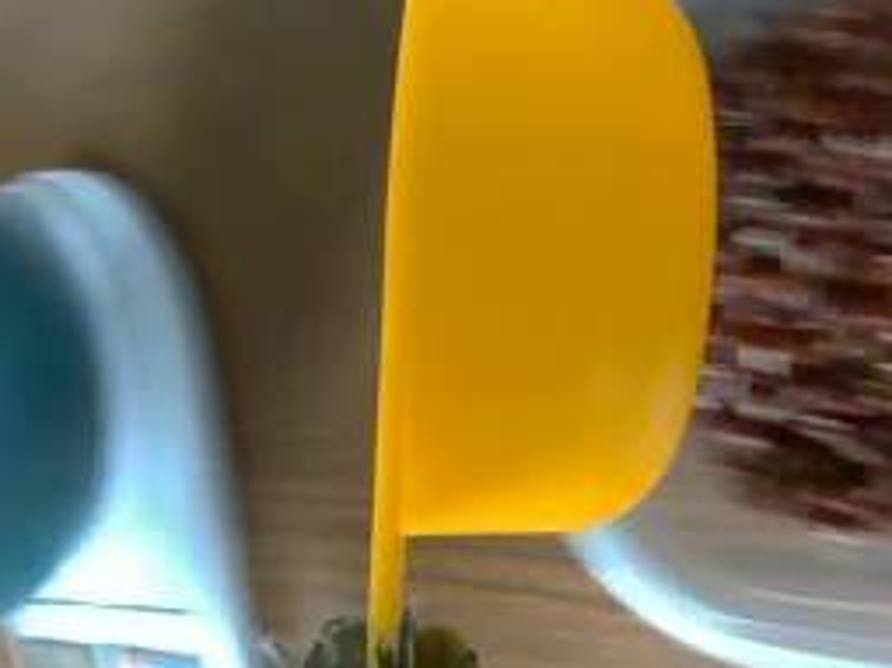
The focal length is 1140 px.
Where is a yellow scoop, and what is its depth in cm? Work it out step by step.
Position in the image: (550, 190)
Opposite edges: (384, 306), (706, 325)
Size in the image = sqrt((706 - 384)**2 + (325 - 306)**2) = 323 px
Physical size ~ 3.0 cm
Distance = focal length * physical size / size in the image = 1140 * 3.0 / 323 = 10.6 cm
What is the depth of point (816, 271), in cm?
19.0
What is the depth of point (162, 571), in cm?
38.5
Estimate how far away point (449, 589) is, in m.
0.320
